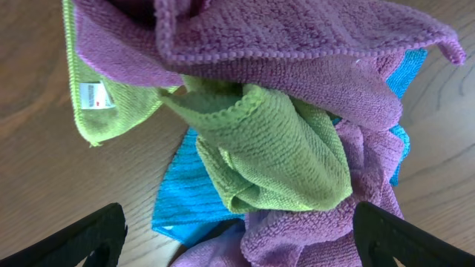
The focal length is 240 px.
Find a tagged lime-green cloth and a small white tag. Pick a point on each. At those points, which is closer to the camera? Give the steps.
Tagged lime-green cloth: pixel (271, 151), depth ≈ 8.5 cm
Small white tag: pixel (96, 100), depth ≈ 19.3 cm
Depths: 8.5 < 19.3
Answer: tagged lime-green cloth
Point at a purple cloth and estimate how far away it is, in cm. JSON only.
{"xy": [260, 41], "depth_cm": 8.7}
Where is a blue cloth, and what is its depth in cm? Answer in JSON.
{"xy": [190, 211], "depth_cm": 20.3}
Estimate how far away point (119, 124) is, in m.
0.194
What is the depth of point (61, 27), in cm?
19.4
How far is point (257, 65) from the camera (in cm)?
9.1
